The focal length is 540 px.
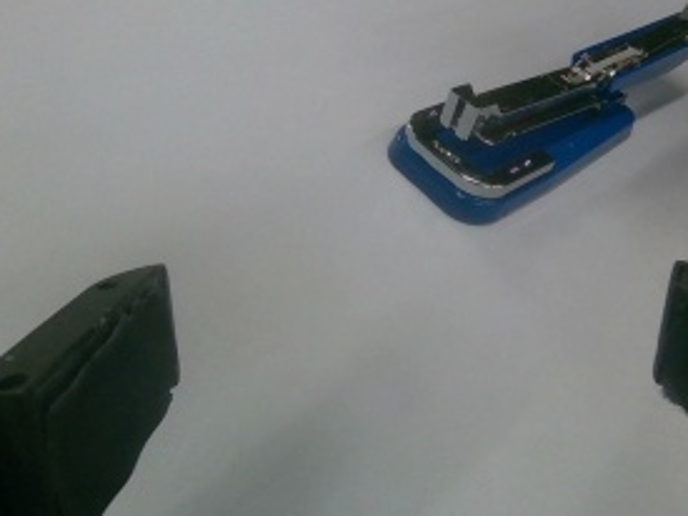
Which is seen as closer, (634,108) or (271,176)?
(271,176)

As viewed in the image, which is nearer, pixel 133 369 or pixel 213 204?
pixel 133 369

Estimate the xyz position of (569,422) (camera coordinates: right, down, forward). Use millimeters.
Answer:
(69, 50, 164)

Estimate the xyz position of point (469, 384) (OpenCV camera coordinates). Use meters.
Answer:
(0.039, 0.039, 0.167)

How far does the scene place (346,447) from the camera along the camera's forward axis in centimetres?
14.9

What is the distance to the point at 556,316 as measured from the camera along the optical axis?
19.0 centimetres

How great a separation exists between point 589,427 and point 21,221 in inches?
7.60

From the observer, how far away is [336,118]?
24.6 centimetres

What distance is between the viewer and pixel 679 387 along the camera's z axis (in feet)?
0.256

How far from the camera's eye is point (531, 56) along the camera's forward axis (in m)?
0.317

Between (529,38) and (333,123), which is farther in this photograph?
(529,38)

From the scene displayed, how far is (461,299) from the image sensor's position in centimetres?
18.8

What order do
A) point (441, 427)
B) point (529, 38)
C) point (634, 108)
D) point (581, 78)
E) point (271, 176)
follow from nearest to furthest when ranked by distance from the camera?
1. point (441, 427)
2. point (271, 176)
3. point (581, 78)
4. point (634, 108)
5. point (529, 38)

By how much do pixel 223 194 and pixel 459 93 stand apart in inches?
3.74

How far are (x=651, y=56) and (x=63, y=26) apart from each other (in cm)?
29.0

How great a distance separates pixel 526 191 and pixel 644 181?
76mm

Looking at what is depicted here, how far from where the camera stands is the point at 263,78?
25.8cm

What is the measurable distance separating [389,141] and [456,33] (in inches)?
4.89

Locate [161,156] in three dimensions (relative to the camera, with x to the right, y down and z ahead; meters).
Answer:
(-0.071, -0.039, 0.212)

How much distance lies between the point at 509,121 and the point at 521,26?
0.162 meters

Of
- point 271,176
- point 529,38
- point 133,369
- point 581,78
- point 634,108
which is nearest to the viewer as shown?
point 133,369

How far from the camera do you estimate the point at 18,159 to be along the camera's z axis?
200mm

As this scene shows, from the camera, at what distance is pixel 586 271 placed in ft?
0.679
